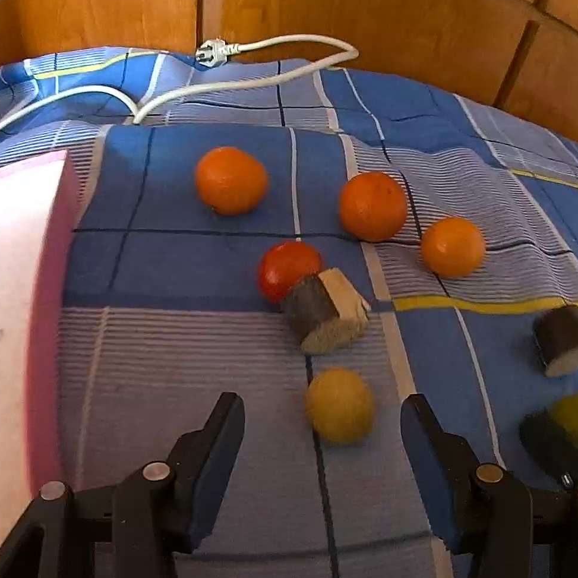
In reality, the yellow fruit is 0.025 m wide.
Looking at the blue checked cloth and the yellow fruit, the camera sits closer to the yellow fruit.
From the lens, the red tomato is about 0.154 m away.
